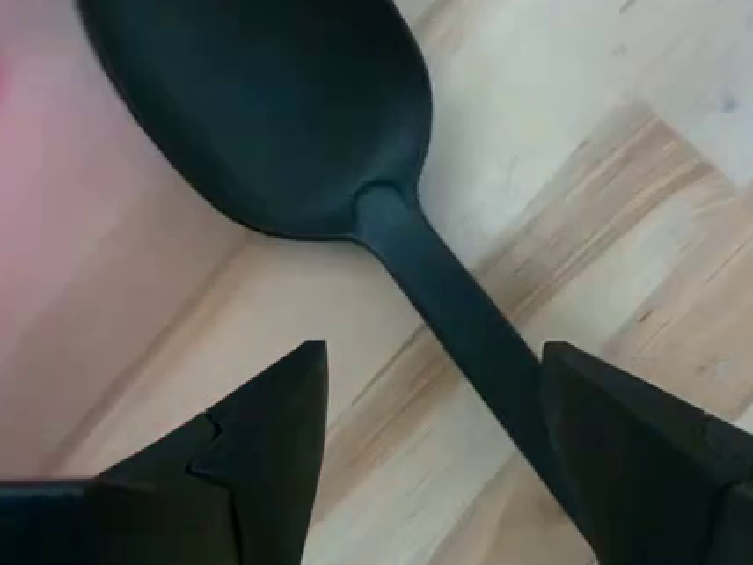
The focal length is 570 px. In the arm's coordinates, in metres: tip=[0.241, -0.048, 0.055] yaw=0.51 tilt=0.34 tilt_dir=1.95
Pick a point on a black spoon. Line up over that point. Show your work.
Black spoon: at (259, 85)
Spot straight below the gripper: (412, 329)
Error right in the picture ≈ -0.038 m
Error up in the picture ≈ 0.063 m
Picture right, in the arm's axes = (cos(yaw), sin(yaw)) = (cos(0.51), sin(0.51)) = (0.873, 0.488)
Picture up, in the arm's axes = (-sin(yaw), cos(yaw)) = (-0.488, 0.873)
Move = error right · picture right + error up · picture up = -0.038 · (0.873, 0.488) + 0.063 · (-0.488, 0.873) = (-0.064, 0.036) m
New position = tip + move = (0.241, -0.048) + (-0.064, 0.036) = (0.177, -0.012) m
Distance to move = √((-0.064)² + 0.036²) = 0.073 m
Lined up already (within 0.02 m)? 0.073 ≥ 0.02, so no
